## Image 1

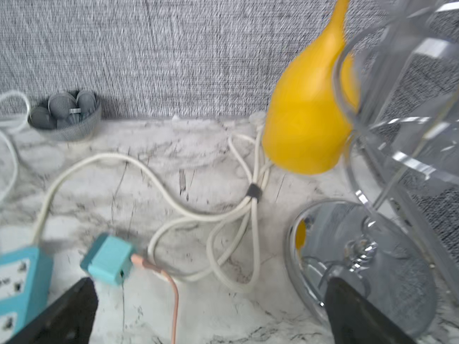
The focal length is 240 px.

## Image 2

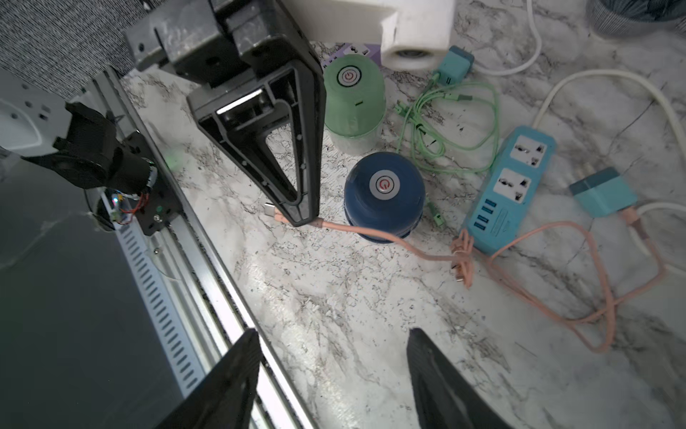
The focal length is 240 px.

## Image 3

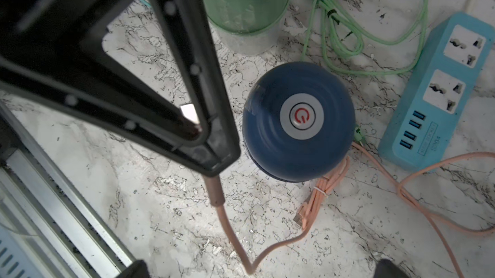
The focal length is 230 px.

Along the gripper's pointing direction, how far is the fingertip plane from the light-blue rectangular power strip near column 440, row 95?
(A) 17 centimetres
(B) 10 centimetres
(A) 17 centimetres
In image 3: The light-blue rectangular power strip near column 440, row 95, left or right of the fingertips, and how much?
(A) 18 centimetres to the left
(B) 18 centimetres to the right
(B) 18 centimetres to the right
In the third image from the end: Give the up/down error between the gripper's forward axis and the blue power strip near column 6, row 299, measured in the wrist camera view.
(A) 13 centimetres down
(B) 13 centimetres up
(A) 13 centimetres down
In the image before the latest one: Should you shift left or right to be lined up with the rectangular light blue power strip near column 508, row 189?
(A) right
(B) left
(A) right
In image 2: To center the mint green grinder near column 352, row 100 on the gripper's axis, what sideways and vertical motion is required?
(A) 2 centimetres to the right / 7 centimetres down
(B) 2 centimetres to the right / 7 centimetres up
(B) 2 centimetres to the right / 7 centimetres up
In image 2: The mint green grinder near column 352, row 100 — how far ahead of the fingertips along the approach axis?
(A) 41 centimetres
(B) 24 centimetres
(B) 24 centimetres
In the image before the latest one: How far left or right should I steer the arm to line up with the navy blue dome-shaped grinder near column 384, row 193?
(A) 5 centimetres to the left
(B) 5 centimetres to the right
(B) 5 centimetres to the right
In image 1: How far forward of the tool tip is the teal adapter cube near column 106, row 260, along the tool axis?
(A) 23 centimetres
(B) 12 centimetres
(B) 12 centimetres
